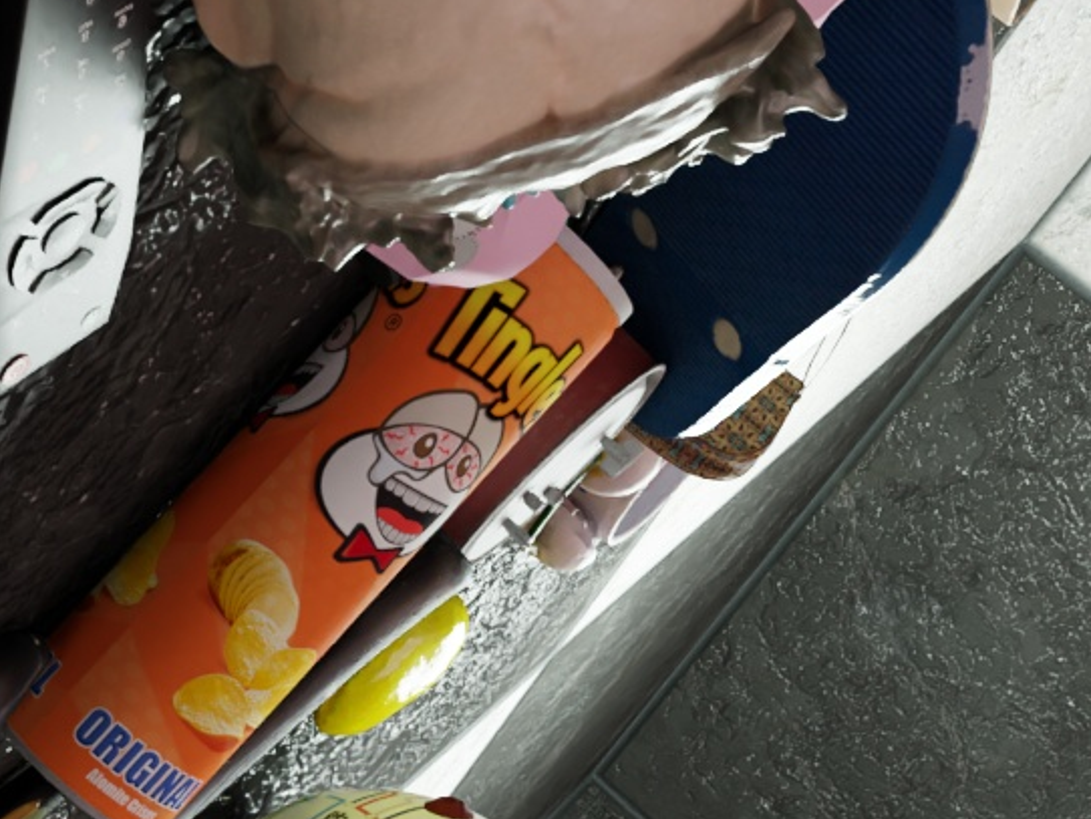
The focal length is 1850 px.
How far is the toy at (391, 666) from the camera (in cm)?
88.4
